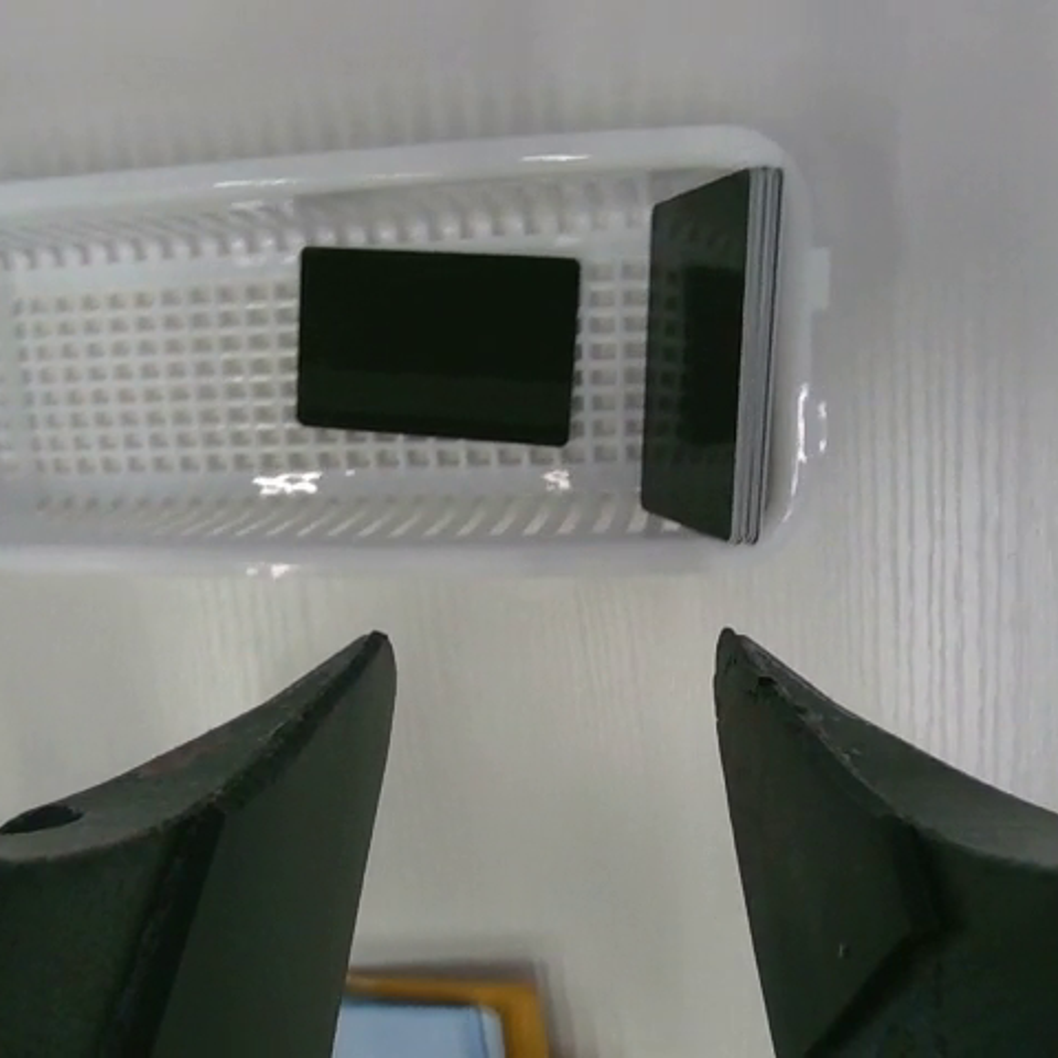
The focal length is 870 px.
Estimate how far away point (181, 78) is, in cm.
25.6
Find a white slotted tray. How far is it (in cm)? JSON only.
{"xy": [82, 340], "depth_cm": 27.6}
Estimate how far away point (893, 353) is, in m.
0.239
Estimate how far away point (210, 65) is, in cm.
25.4
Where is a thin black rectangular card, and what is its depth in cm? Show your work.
Location: (426, 342)
Edge pixels: (298, 337), (573, 352)
Size in the image = √((573 − 298)² + (352 − 337)²) = 275 px
Physical size ≈ 8.4 cm
Distance from the camera = focal length × physical size / size in the image = 870 × 8.4 / 275 = 26.6 cm
